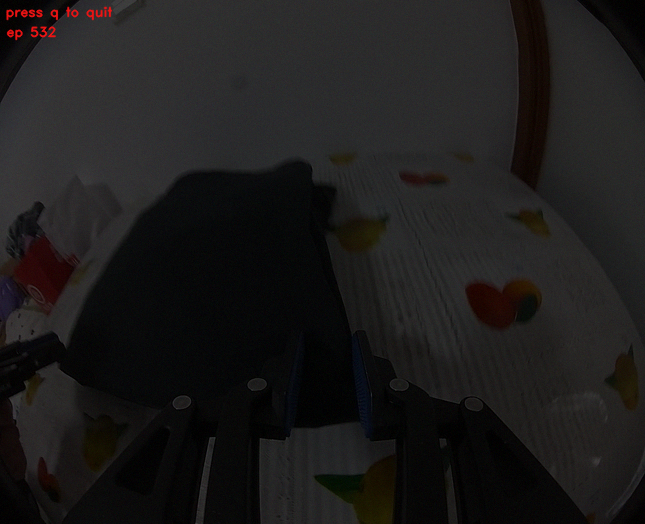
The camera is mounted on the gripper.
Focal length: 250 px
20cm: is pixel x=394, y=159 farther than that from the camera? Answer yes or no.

yes

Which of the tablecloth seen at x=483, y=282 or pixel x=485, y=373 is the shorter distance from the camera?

pixel x=485, y=373

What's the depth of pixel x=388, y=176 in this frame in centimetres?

about 35.3cm

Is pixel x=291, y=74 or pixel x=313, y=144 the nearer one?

pixel x=291, y=74

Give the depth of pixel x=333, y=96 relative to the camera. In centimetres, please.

about 35.9cm

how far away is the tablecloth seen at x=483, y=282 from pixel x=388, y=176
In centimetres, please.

about 22.9cm

